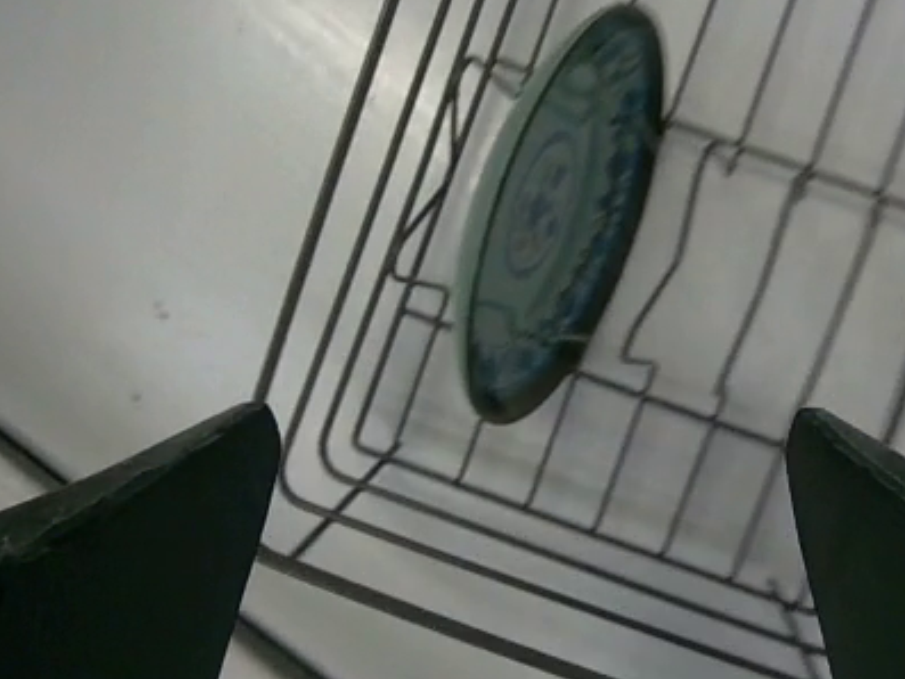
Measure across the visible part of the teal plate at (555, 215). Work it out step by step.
True size ≈ 14.3 cm
Opposite edges: (479, 415), (632, 7)
Size in the image = √((632 − 479)² + (415 − 7)²) = 436 px
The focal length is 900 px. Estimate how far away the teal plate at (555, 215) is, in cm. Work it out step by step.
Depth = focal length × true size ÷ size in the image = 900 × 14.3 ÷ 436 = 29.5 cm
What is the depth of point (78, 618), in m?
0.09
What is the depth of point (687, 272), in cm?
37.7
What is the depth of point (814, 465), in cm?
13.3
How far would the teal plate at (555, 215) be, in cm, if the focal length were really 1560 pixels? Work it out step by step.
Depth = focal length × true size ÷ size in the image = 1560 × 14.3 ÷ 436 = 51.2 cm
